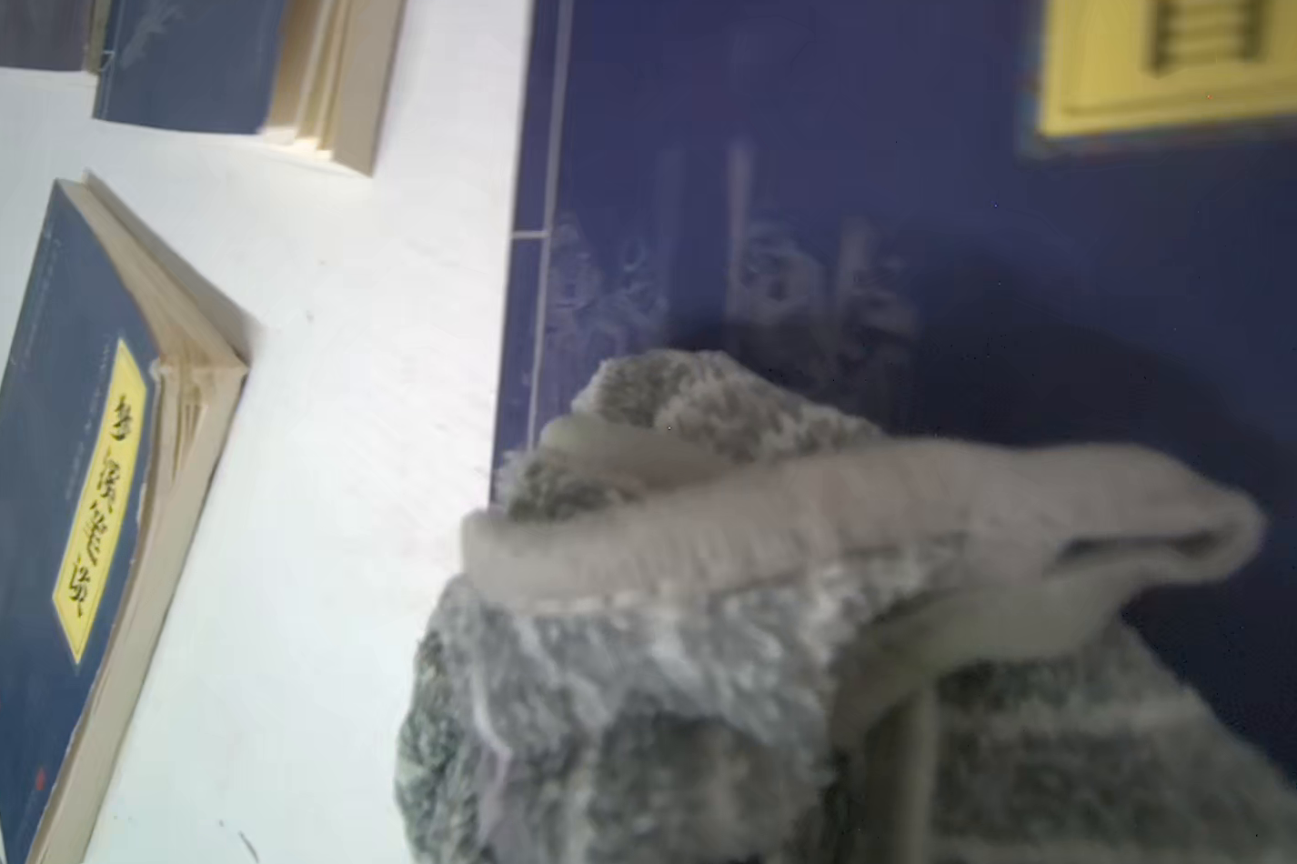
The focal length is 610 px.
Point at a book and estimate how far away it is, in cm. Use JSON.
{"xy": [121, 373], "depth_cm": 18.4}
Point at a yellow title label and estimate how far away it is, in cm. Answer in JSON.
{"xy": [103, 502], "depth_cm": 19.0}
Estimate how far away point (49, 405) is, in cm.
21.5
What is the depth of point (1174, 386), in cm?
7.4
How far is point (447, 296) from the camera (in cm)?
13.7
